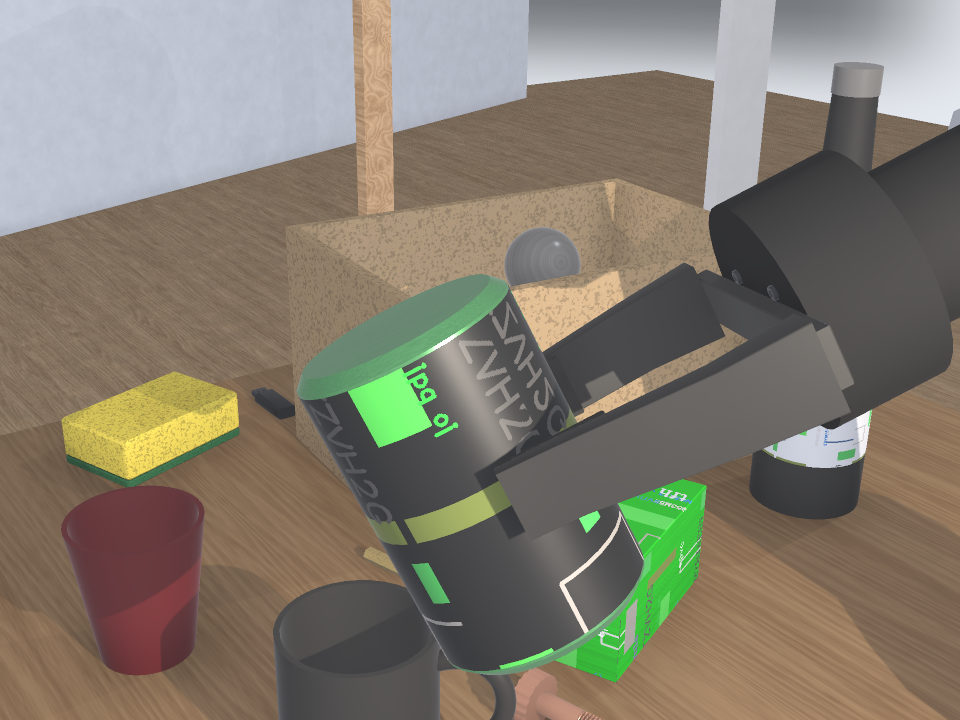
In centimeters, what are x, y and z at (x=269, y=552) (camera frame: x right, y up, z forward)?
(-13.7, -12.5, 77.2)

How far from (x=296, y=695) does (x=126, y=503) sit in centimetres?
19.8

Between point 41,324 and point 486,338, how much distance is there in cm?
290.3

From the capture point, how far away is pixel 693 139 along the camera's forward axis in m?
5.172

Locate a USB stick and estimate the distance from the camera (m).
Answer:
[274, 403], 0.960 m

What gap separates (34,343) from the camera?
9.533 ft

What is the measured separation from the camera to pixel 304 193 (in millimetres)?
4252

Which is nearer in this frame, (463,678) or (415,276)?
(463,678)

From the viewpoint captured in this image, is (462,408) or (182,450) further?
(182,450)

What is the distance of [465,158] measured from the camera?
4788 millimetres

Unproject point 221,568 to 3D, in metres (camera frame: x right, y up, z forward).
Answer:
(-0.164, -0.132, 0.754)

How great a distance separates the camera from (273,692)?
64.2 cm

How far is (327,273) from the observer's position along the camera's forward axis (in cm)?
81.1

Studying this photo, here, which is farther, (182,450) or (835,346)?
(182,450)

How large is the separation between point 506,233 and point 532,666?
2.041 ft

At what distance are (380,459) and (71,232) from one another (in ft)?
12.066

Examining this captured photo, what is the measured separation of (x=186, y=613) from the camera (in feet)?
2.144

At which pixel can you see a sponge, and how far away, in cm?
(150, 428), 85.5 cm

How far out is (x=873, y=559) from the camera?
2.534 ft
